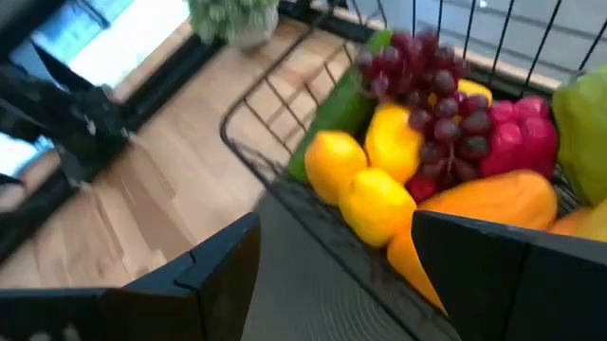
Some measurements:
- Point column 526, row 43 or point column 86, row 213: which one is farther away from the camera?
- point column 86, row 213
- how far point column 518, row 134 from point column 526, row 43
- approx. 6.5 inches
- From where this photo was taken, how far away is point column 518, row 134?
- approx. 8.3 inches
